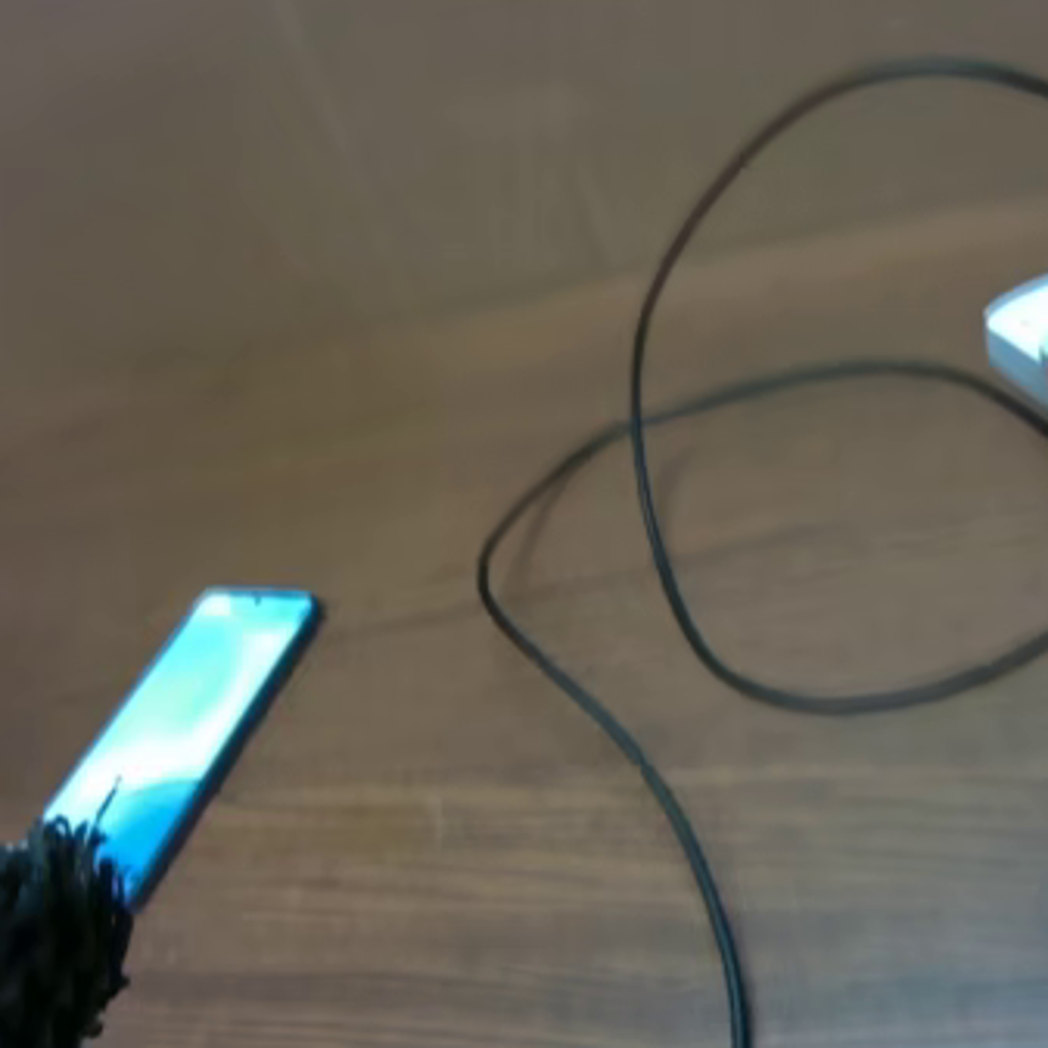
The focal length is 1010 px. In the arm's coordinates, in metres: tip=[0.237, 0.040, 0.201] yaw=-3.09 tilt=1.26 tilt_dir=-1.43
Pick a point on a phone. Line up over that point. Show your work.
Phone: pixel (153, 766)
Spot straight below the gripper: below the picture
Gap right in the picture ~ -0.271 m
Gap up in the picture ~ 0.195 m
Picture right, in the arm's axes = (cos(yaw), sin(yaw)) = (cos(-3.09), sin(-3.09)) = (-0.999, -0.052)
Picture up, in the arm's axes = (-sin(yaw), cos(yaw)) = (0.052, -0.999)
Move = gap right * picture right + gap up * picture up = -0.271 * (-0.999, -0.052) + 0.195 * (0.052, -0.999) = (0.281, -0.181) m
Goal = tip + move = (0.237, 0.040) + (0.281, -0.181) = (0.518, -0.141) m
Distance to move = sqrt(0.281**2 + (-0.181)**2) = 0.334 m
Lined up already (within 0.02 m)? 0.334 >= 0.02, so no
